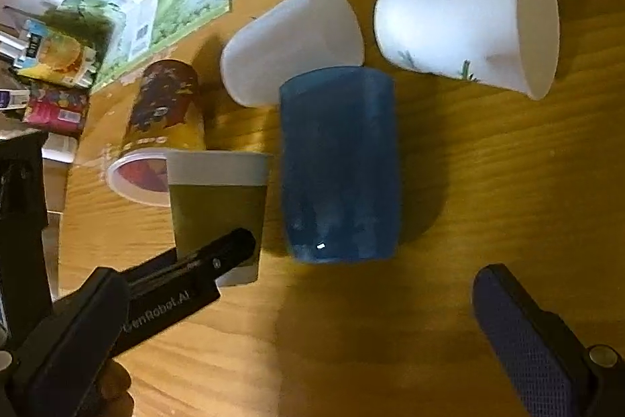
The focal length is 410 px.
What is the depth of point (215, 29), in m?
0.390
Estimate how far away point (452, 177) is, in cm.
21.7
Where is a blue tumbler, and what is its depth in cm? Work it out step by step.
Location: (338, 115)
Edges: (338, 66), (343, 262)
Apparent size = √((343 - 338)² + (262 - 66)²) = 196 px
True size ≈ 10.0 cm
Depth = focal length · true size / apparent size = 410 · 10.0 / 196 = 20.9 cm
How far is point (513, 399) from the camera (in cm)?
16.6
